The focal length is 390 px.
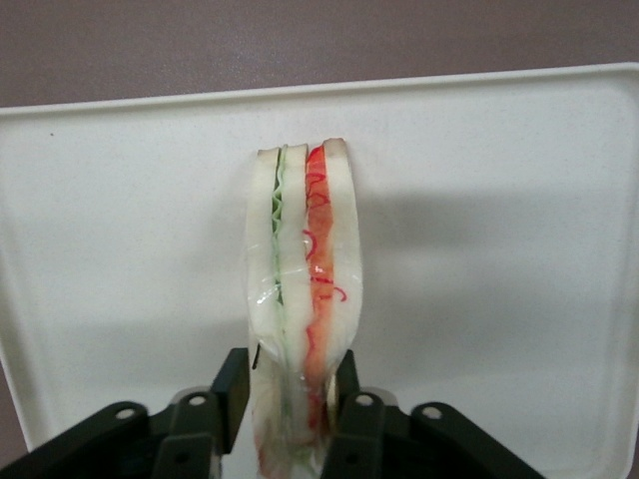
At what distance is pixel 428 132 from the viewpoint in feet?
0.667

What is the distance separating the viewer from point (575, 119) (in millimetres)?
200

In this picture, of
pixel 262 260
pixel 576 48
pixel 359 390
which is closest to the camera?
pixel 359 390

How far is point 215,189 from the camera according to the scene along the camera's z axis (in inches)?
8.36

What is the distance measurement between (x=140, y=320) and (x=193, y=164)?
3.96 inches

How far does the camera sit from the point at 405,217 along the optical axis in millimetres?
214

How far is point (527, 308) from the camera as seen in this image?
8.90 inches

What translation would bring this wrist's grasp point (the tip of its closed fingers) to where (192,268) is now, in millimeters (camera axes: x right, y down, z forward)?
(-63, -38, 60)

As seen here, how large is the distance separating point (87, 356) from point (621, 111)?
33.3 centimetres

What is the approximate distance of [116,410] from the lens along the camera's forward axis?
0.108 meters

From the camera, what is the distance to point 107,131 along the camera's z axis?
0.205 m

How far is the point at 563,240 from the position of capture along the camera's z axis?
0.216 m

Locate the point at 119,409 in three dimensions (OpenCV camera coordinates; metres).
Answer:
(-0.057, 0.047, 0.109)

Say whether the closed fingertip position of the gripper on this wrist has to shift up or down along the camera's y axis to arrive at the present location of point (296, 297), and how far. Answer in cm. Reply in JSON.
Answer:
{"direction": "up", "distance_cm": 3.2}

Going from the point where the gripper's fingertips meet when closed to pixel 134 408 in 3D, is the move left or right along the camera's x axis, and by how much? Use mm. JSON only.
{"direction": "left", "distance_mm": 42}

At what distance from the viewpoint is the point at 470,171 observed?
208mm

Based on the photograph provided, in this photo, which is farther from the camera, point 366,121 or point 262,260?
point 366,121

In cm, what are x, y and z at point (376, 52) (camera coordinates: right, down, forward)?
(2.8, -9.7, 19.5)

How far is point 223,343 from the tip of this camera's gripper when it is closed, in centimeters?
8.7

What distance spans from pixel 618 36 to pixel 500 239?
11.3 centimetres

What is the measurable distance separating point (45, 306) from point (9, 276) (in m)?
0.026

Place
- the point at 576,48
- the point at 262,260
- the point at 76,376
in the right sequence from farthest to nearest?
the point at 76,376 > the point at 576,48 > the point at 262,260

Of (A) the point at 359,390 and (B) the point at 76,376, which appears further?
(B) the point at 76,376

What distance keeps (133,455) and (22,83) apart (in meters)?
0.202

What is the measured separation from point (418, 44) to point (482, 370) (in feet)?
0.623

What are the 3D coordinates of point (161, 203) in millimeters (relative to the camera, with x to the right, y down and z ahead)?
(-89, -23, 214)
